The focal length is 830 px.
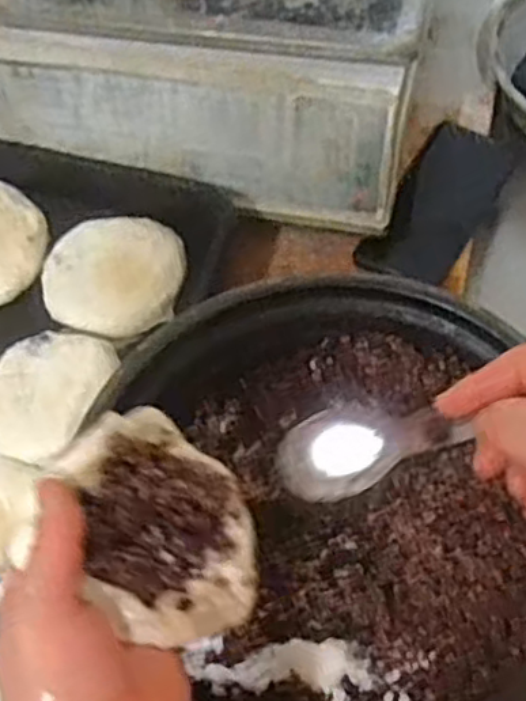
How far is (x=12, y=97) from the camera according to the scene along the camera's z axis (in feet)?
2.312

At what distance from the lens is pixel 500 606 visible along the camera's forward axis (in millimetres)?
410

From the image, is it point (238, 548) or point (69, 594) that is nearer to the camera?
point (69, 594)

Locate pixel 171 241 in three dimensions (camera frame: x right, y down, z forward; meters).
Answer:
(-0.068, -0.079, 0.680)

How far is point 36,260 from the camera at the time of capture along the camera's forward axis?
26.97 inches

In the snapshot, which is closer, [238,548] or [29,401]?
[238,548]

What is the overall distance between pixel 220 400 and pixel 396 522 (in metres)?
0.140

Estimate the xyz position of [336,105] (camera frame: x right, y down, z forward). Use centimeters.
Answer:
(5.7, -17.6, 66.0)

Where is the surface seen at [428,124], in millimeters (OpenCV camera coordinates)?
(146, -191, 762)

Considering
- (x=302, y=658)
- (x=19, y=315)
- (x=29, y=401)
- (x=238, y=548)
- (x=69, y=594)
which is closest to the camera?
(x=69, y=594)

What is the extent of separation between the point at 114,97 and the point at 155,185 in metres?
0.075

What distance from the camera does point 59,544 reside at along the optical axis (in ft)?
1.065

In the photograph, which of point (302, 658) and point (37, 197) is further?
point (37, 197)

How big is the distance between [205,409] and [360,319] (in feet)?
0.366

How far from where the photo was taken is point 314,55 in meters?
0.660

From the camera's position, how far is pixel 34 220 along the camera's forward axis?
701mm

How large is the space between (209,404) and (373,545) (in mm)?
141

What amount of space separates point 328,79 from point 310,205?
0.089m

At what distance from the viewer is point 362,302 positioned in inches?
20.10

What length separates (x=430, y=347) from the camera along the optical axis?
1.652ft

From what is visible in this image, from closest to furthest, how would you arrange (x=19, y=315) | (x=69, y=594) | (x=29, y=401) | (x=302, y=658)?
(x=69, y=594) < (x=302, y=658) < (x=29, y=401) < (x=19, y=315)

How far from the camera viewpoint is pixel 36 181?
28.32 inches

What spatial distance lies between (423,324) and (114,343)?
0.243 meters
